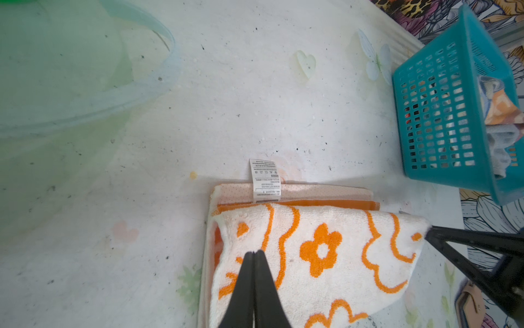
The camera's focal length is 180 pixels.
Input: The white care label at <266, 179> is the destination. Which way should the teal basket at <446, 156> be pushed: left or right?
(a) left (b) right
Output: a
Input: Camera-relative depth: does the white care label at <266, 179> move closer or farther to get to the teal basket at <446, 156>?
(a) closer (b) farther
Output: b
